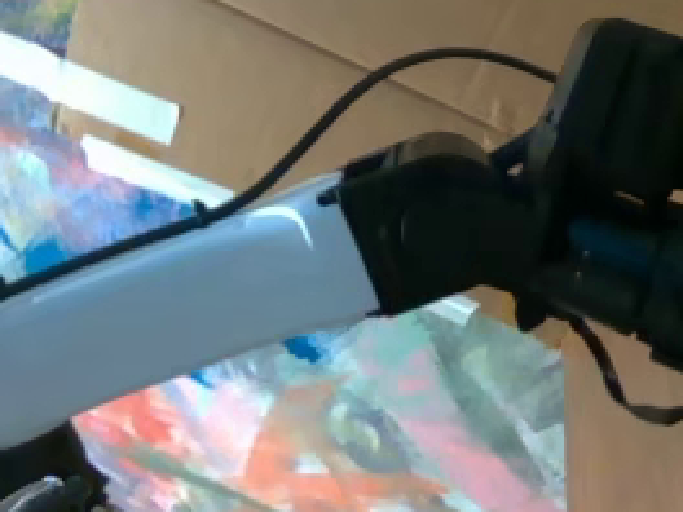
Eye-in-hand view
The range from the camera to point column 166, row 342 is 344 mm.
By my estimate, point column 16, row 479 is 372 mm from the camera.
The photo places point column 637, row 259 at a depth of 318 mm.
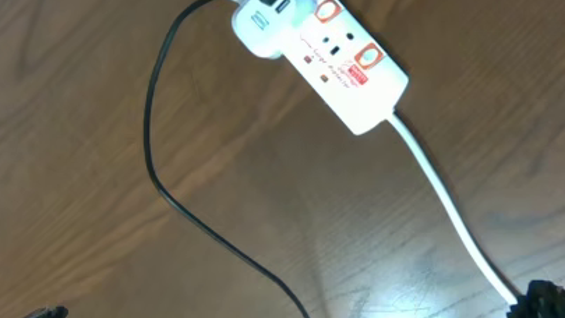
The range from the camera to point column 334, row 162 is 429 mm.
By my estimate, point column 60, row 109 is 509 mm from the camera.
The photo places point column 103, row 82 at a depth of 489 mm.
